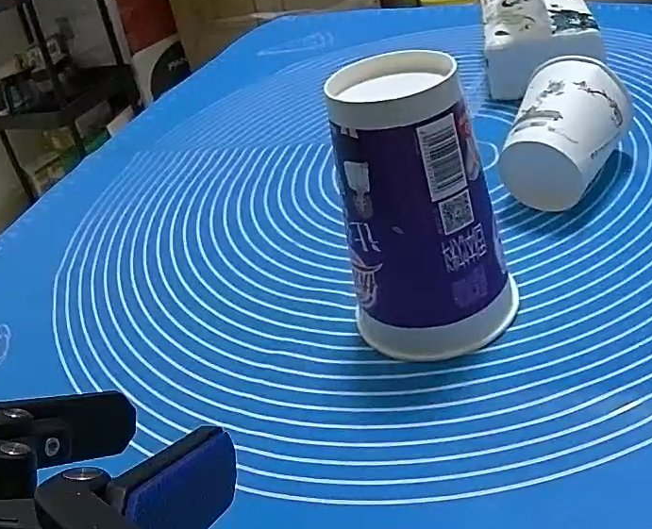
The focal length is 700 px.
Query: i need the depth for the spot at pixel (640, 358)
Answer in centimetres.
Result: Approximately 28.3 cm.
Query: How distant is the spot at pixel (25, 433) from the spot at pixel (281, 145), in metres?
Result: Approximately 0.406 m.
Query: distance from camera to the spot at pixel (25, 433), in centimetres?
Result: Approximately 16.2 cm.
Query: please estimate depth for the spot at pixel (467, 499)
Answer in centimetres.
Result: Approximately 25.4 cm.
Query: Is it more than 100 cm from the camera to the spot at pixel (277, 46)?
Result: No.
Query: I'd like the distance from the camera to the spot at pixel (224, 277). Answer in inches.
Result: Approximately 16.6 in.
